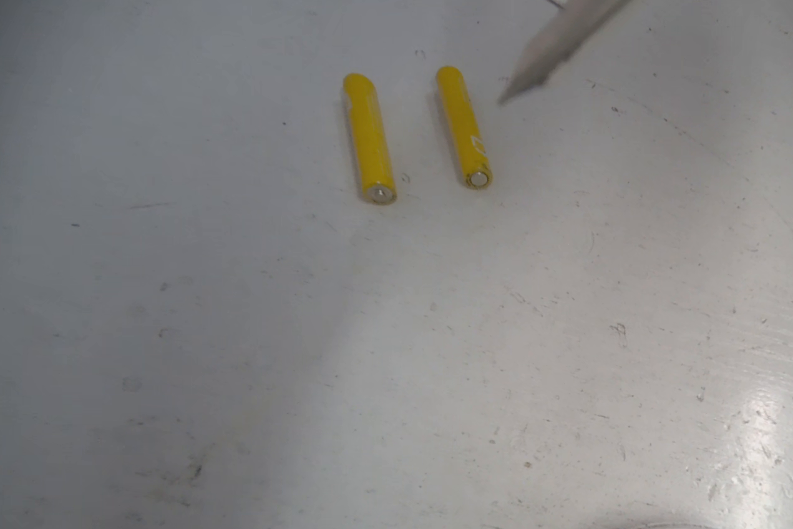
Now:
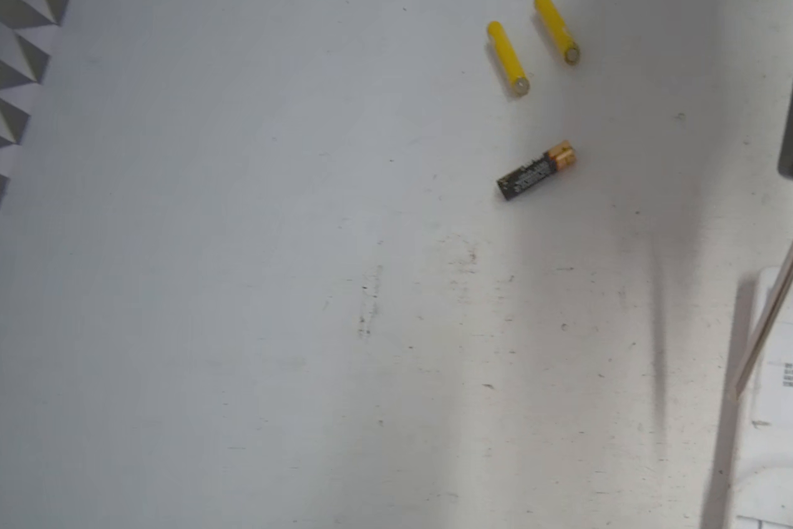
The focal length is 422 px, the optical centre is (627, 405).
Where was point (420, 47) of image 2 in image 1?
[217, 51]
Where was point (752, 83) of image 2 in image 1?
[709, 311]
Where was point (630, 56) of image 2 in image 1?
[560, 212]
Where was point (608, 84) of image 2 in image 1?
[522, 239]
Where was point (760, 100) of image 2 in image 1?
[716, 338]
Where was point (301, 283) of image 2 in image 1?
out of view
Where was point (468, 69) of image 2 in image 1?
[299, 124]
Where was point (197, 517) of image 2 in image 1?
out of view
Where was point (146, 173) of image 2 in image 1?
out of view
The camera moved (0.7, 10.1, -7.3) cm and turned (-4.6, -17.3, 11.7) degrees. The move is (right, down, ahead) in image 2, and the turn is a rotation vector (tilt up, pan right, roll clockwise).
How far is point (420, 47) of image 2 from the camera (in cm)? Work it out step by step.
In image 1: (217, 51)
Lens distortion: small, but non-square pixels can throw off triangulation
Depth by eye ≈ 26.0 cm
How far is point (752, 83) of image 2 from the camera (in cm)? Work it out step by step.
In image 1: (709, 311)
Lens distortion: small, but non-square pixels can throw off triangulation
Depth by eye ≈ 22.2 cm
